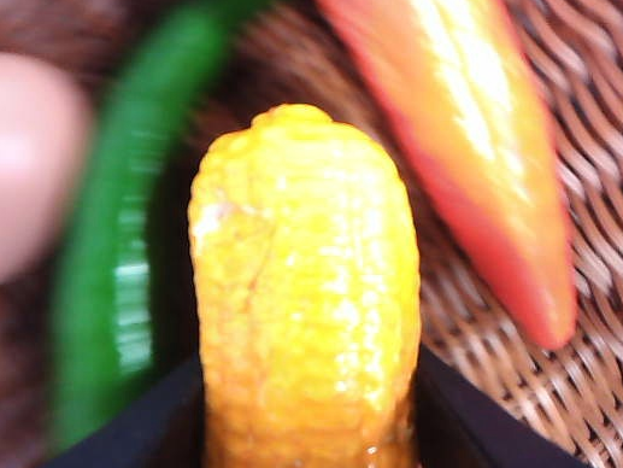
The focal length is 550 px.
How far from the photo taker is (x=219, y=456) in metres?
0.09

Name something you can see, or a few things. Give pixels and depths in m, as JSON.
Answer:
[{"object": "corn", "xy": [306, 313], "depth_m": 0.089}]

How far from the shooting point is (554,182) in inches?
5.05

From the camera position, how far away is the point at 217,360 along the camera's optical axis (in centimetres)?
9.5

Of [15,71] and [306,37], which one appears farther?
[306,37]

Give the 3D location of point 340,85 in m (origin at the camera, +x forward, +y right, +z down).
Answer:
(0.159, 0.008, -0.043)

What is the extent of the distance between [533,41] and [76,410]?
0.13 m

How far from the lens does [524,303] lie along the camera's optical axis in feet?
0.45

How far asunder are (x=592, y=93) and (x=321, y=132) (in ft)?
0.23

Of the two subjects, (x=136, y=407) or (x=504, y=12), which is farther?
(x=504, y=12)

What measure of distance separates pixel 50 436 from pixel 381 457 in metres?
0.10

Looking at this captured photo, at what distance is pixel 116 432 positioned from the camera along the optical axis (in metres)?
0.09

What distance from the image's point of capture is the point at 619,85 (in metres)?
0.12

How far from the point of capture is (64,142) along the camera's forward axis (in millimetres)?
133

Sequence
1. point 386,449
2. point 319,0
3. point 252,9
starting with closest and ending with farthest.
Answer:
point 386,449 → point 319,0 → point 252,9

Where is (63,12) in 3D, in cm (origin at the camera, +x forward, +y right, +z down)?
(14.4, -6.5, -5.8)

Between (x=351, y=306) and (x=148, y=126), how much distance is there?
0.07 m

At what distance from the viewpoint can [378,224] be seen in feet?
0.31
